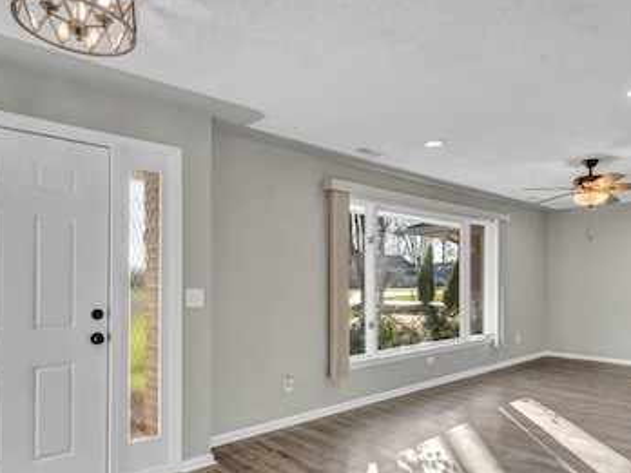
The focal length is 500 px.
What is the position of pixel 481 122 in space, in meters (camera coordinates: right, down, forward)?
(1.23, -0.82, 3.71)

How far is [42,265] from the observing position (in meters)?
2.90

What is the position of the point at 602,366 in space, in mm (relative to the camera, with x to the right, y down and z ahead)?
(4187, 1907, 6943)

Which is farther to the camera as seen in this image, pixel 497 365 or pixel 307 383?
pixel 497 365

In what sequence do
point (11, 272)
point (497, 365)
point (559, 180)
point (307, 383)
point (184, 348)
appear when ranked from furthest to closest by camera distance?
point (497, 365) → point (559, 180) → point (307, 383) → point (184, 348) → point (11, 272)

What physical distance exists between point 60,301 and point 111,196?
0.70 metres

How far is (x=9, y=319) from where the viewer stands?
277 cm

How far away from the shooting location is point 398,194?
5425 millimetres

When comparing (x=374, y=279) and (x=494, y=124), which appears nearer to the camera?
(x=494, y=124)

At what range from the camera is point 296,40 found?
2.53 metres

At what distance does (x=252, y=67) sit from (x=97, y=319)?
68.8 inches

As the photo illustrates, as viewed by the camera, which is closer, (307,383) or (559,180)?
(307,383)

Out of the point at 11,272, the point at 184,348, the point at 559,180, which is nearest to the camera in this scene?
the point at 11,272

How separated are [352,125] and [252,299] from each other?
1.62m

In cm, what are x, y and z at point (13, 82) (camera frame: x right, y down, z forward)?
(-164, -82, 290)

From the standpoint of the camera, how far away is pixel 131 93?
3.28m

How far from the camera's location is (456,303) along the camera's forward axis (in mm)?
6441

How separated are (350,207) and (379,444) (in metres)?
2.34

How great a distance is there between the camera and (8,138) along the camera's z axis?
2866mm

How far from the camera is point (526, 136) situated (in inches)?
158

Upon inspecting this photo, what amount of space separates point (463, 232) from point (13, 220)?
5232 millimetres

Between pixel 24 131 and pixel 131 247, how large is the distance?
2.83 feet

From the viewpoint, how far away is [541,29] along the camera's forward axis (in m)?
2.35
